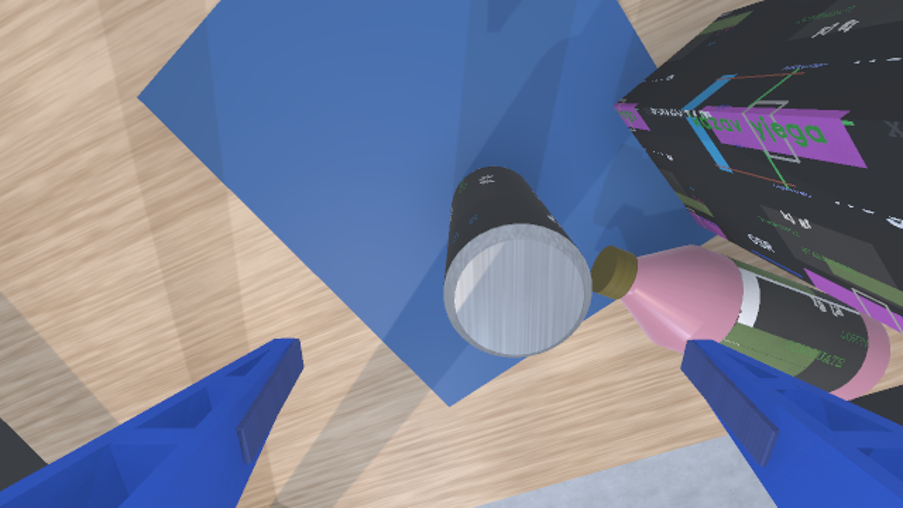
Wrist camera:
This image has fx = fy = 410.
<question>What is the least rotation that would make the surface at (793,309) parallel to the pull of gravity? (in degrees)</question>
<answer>Around 49 degrees.</answer>
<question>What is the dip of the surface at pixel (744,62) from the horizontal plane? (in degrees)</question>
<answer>Around 90 degrees.</answer>
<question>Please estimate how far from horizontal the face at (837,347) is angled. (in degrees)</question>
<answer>Around 20 degrees.</answer>
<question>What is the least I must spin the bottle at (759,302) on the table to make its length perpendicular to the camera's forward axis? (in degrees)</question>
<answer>Around 20 degrees.</answer>
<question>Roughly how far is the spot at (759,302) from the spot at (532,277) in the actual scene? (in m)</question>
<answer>Around 0.164 metres.</answer>
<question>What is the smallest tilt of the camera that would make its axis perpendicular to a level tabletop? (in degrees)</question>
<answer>Around 21 degrees.</answer>
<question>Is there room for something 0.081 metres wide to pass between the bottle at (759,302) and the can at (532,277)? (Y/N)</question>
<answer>N.</answer>
